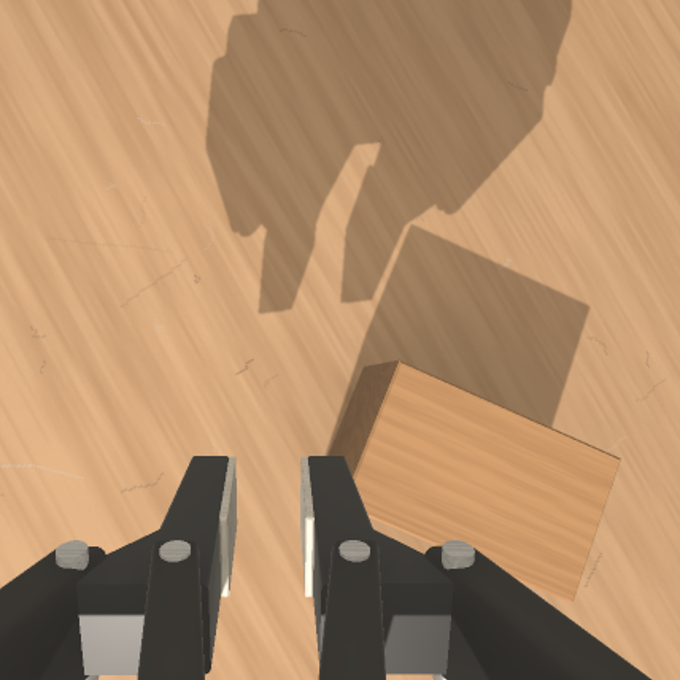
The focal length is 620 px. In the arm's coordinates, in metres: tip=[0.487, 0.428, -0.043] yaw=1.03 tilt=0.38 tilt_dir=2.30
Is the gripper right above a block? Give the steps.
Block: pixel (474, 474)
Going straight down, the gripper lands at: (252, 466)
Offset right in the image: about 0.048 m
Offset up in the image: about 0.001 m
Image right, in the arm's axes = (cos(yaw), sin(yaw)) = (cos(1.03), sin(1.03)) = (0.515, 0.857)
Image up, in the arm's axes = (-sin(yaw), cos(yaw)) = (-0.857, 0.515)
Move = offset right * image right + offset up * image up = 0.048 * (0.515, 0.857) + 0.001 * (-0.857, 0.515) = (0.024, 0.042) m
Target = tip + move = (0.487, 0.428) + (0.024, 0.042) = (0.511, 0.470) m
Distance to move = sqrt(0.024^2 + 0.042^2) = 0.048 m
Lined up (within 0.02 m)? 0.048 >= 0.02, so no
